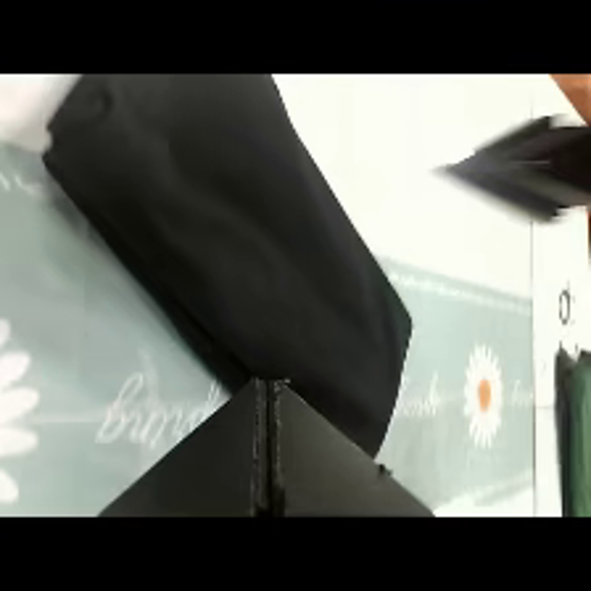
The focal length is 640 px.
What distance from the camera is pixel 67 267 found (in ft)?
1.053

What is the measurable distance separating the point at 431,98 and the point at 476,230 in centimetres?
16.5

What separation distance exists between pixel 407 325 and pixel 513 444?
0.332m

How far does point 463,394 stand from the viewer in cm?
67.9

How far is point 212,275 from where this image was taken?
38.2cm

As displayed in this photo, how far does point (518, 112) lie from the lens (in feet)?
2.811

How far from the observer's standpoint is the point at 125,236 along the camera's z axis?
34.4 centimetres

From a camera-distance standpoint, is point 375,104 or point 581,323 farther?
point 581,323

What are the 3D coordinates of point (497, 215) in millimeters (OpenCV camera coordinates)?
(275, -113, 785)

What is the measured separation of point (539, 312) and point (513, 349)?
119mm

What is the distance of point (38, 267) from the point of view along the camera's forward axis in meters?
0.309

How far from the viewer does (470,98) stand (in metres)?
0.734

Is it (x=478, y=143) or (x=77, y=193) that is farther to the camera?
(x=478, y=143)

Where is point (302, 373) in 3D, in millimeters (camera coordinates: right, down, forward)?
(19, 46, 436)

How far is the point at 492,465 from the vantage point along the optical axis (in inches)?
28.82

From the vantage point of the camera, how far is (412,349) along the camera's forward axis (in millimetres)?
597

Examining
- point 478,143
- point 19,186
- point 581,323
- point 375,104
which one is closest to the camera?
point 19,186

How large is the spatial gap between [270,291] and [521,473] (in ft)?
1.800

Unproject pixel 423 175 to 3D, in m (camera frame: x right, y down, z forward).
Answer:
(0.148, -0.131, 0.634)

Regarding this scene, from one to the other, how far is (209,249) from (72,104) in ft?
0.359

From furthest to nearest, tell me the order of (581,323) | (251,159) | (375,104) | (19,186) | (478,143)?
1. (581,323)
2. (478,143)
3. (375,104)
4. (251,159)
5. (19,186)

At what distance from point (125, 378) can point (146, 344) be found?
0.077 feet

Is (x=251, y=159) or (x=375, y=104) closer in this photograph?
(x=251, y=159)
